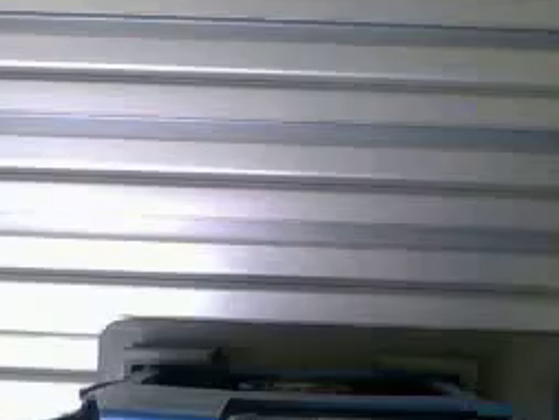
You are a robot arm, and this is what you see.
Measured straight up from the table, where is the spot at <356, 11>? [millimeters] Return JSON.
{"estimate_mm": 0}
